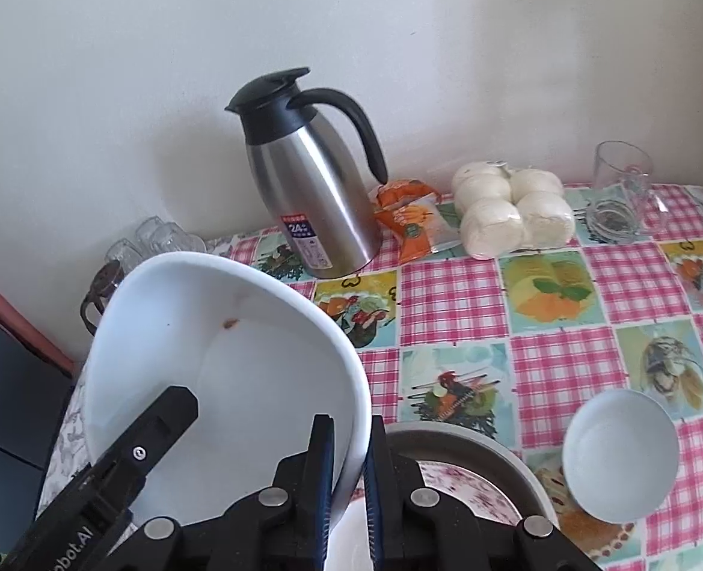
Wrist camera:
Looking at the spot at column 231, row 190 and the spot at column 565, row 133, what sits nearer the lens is the spot at column 565, row 133.
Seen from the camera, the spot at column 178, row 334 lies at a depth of 5.6 inches.
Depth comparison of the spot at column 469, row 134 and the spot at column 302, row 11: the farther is the spot at column 469, row 134.
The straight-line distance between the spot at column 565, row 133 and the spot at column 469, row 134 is 6.2 inches.
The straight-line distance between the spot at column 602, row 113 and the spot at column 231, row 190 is 25.0 inches.
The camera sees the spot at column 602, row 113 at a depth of 16.8 inches.
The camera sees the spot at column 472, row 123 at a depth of 19.4 inches.
